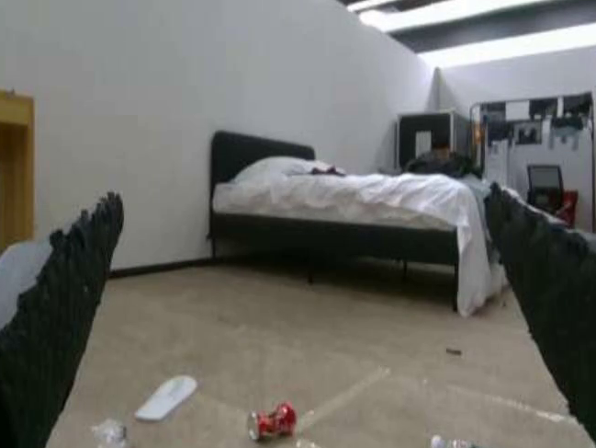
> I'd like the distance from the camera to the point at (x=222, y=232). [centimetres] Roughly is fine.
about 349 cm
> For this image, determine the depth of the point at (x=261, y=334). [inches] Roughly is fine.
about 76 in
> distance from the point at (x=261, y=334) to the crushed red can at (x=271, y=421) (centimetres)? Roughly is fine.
about 82 cm
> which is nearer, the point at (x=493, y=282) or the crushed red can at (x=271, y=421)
the crushed red can at (x=271, y=421)
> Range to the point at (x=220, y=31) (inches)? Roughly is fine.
about 141 in
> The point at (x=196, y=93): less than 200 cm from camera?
no
